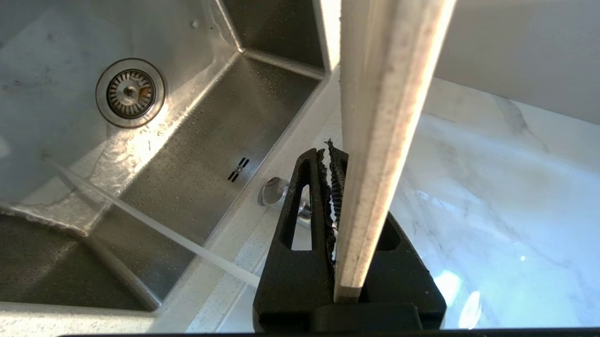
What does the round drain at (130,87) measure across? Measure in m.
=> 0.109 metres
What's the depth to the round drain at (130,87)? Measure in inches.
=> 19.1 inches
